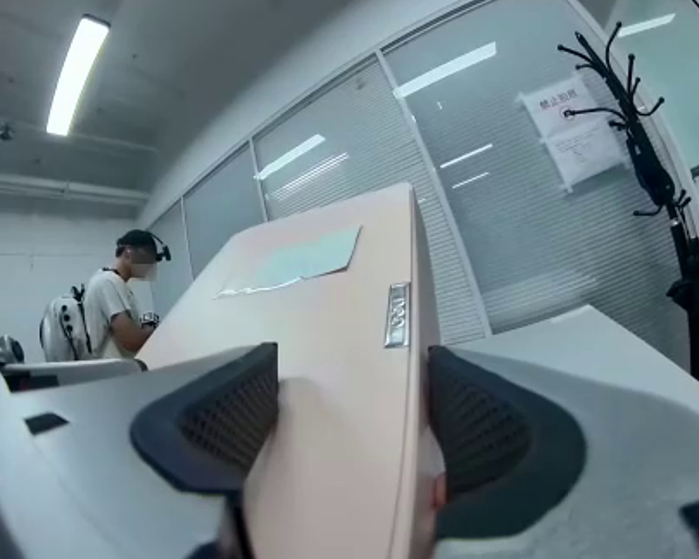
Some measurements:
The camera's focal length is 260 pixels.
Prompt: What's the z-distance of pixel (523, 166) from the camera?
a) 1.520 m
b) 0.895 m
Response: b

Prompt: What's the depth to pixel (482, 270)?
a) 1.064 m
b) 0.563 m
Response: a

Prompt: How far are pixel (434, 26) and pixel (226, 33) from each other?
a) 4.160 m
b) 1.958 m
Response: b

